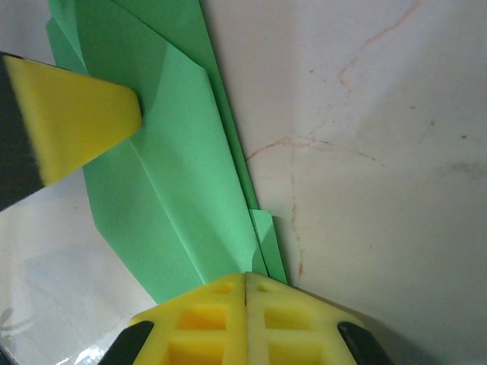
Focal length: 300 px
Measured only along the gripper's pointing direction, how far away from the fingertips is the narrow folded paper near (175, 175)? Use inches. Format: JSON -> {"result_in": 1.0}
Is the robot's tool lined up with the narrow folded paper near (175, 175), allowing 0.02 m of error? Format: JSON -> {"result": false}
